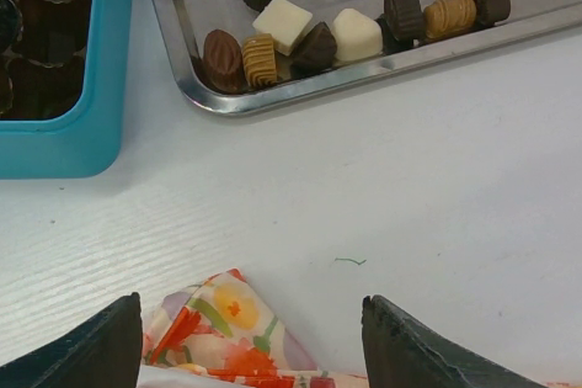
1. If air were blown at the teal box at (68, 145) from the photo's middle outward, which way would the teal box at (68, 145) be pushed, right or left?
left
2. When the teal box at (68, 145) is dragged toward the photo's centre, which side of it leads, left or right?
right
